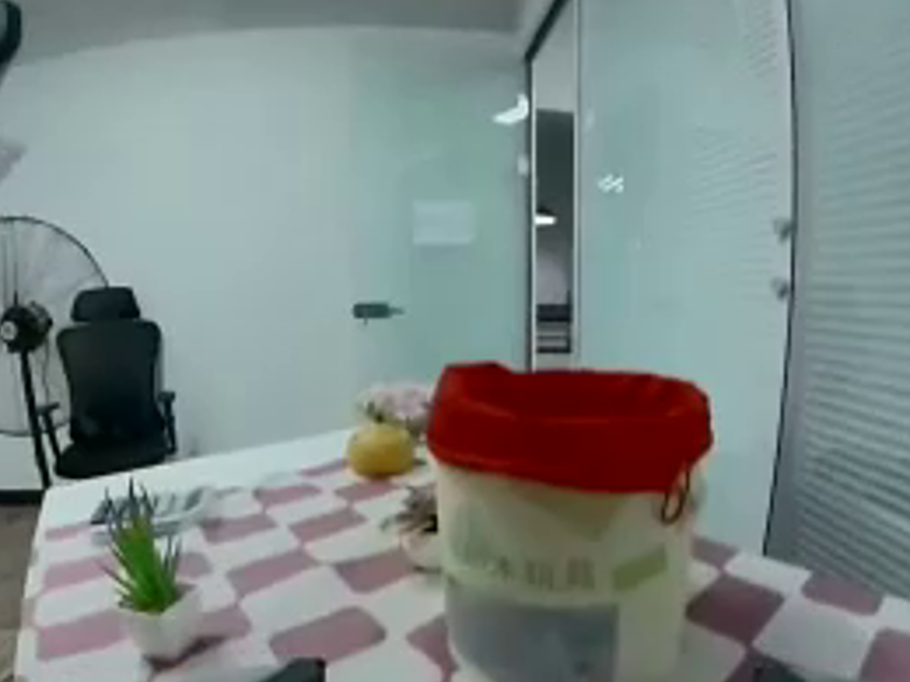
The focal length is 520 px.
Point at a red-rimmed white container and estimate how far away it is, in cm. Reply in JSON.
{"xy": [544, 554], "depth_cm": 27.4}
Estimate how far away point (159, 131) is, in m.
2.146
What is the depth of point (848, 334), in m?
0.682
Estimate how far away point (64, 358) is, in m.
2.087
